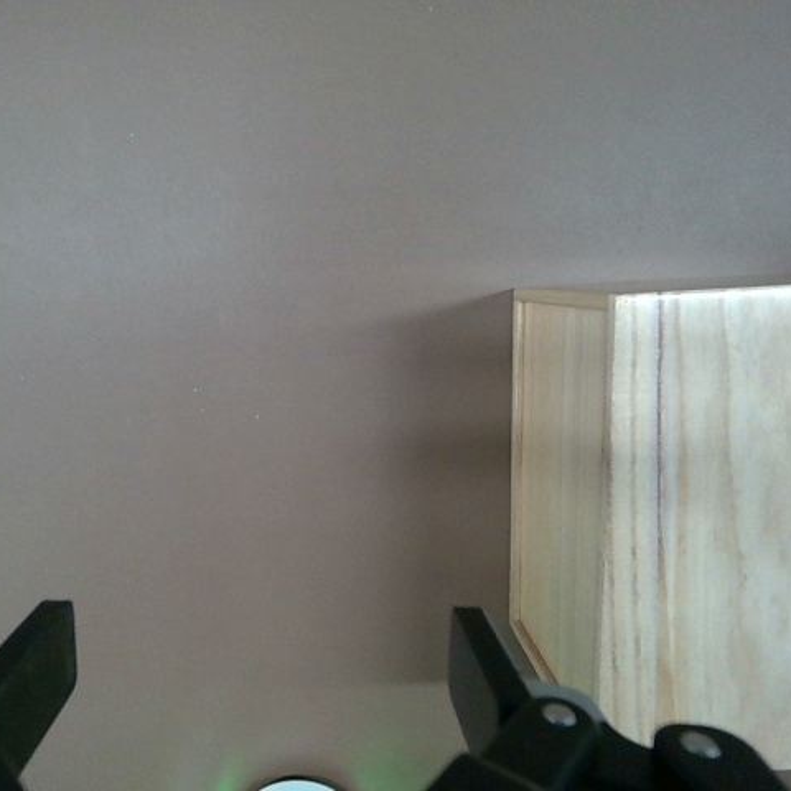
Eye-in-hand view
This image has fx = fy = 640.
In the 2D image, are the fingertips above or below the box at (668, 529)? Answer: In the 2D image, the fingertips are below the box at (668, 529).
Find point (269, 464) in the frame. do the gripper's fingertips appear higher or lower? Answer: The gripper's fingertips are lower in the frame.
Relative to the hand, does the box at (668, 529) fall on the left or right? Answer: I'd say right.
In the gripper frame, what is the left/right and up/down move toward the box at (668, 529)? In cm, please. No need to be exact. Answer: Move 25 centimetres to the right and 4 centimetres down.
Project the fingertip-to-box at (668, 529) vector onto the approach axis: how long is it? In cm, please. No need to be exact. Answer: That'd be 25 centimetres.
